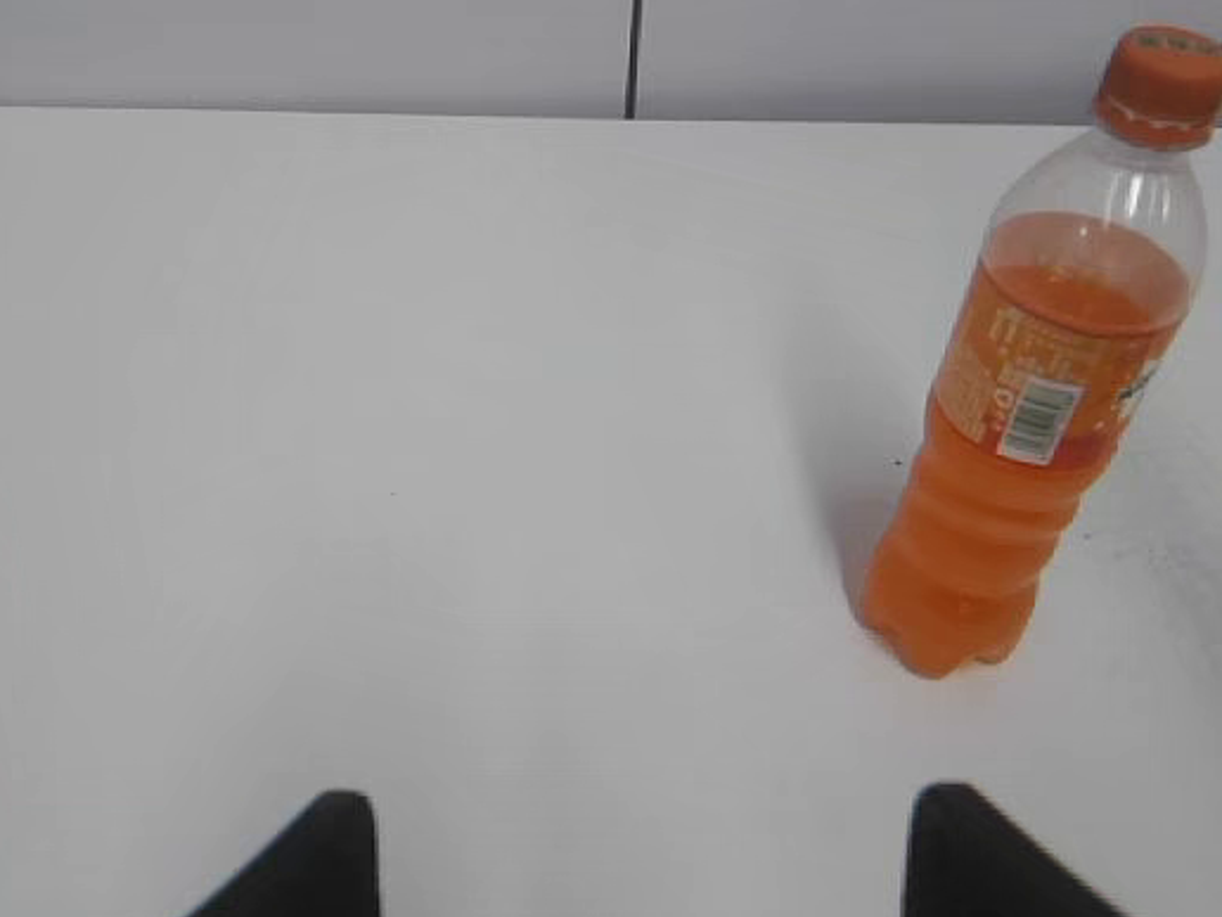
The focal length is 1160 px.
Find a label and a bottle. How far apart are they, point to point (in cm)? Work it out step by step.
Label: at (1040, 392), depth ≈ 30.8 cm
Bottle: at (1083, 283), depth ≈ 29.0 cm
Offset across the image ≈ 2.5 cm
Depth offset = 30.8 − 29.0 = 1.8 cm
Distance = √(offset across the image² + depth offset²) = √(2.5² + 1.8²) = 3.1 cm
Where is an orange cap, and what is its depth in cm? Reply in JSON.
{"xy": [1168, 77], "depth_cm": 26.7}
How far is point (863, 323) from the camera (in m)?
0.517
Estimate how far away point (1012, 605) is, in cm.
36.2
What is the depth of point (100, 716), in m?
0.355
